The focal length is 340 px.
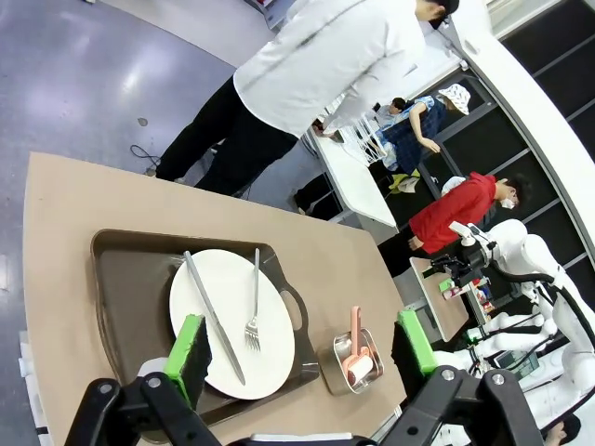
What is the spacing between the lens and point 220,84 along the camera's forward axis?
2.864m

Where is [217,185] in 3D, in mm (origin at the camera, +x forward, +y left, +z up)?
(1261, 304, 164)

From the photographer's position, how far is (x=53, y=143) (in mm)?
1251

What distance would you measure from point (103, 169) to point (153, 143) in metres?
1.477

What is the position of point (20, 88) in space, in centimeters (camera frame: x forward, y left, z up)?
(117.5, 138.1, 69.8)

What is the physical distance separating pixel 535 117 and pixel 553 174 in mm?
812

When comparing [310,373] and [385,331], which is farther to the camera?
[385,331]

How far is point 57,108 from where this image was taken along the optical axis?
4.383 feet

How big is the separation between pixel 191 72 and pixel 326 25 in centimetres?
210.9

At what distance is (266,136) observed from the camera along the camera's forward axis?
1096 mm

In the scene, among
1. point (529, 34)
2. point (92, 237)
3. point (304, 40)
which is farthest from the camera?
point (529, 34)

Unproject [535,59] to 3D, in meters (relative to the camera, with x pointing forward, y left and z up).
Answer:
(3.496, -3.391, 2.386)

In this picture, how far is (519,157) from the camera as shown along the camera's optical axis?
3842 mm

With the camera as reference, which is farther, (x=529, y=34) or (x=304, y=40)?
(x=529, y=34)

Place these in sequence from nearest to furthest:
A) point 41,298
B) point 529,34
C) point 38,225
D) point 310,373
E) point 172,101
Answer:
point 41,298 → point 38,225 → point 310,373 → point 172,101 → point 529,34

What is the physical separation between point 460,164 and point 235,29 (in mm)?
3620

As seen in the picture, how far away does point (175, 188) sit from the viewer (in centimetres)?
59.7

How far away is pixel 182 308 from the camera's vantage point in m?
0.453

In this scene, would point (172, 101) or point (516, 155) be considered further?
point (516, 155)

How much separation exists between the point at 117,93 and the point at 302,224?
160.9cm

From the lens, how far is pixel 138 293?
429 mm

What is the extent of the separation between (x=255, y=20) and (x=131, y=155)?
4.434 meters

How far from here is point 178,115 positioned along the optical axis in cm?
212.2
